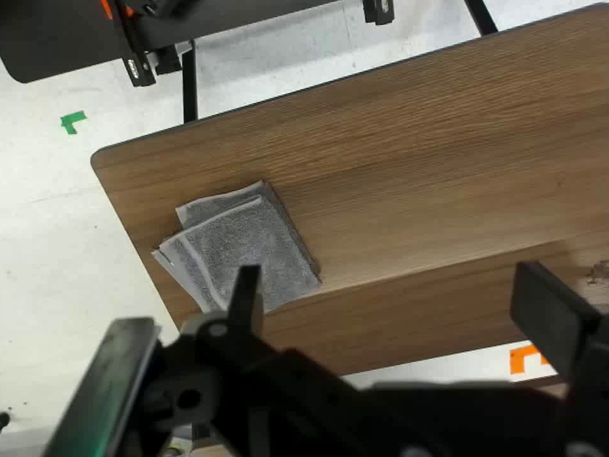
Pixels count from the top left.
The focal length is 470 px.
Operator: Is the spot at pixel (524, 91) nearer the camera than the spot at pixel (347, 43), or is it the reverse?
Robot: Closer: the spot at pixel (524, 91)
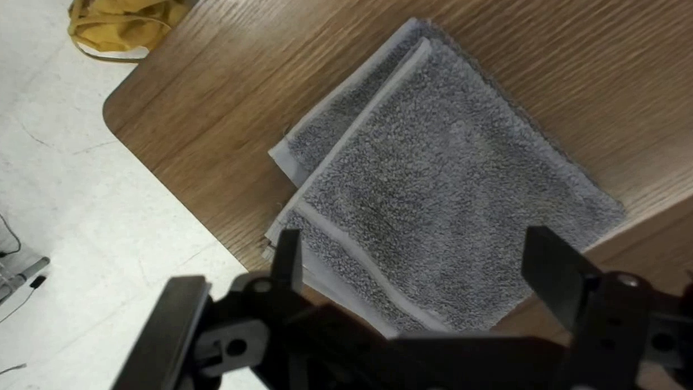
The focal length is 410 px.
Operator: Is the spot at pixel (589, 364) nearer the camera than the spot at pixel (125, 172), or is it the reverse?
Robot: Closer: the spot at pixel (589, 364)
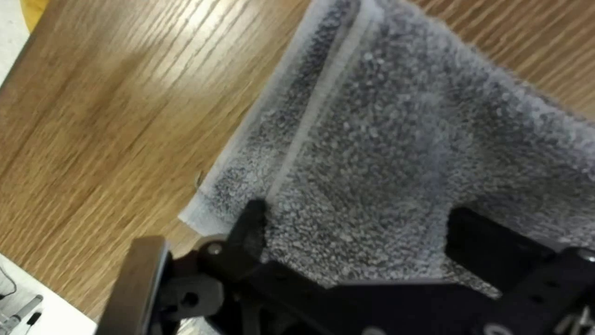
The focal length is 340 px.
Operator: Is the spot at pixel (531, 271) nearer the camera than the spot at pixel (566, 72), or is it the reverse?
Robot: Closer: the spot at pixel (531, 271)
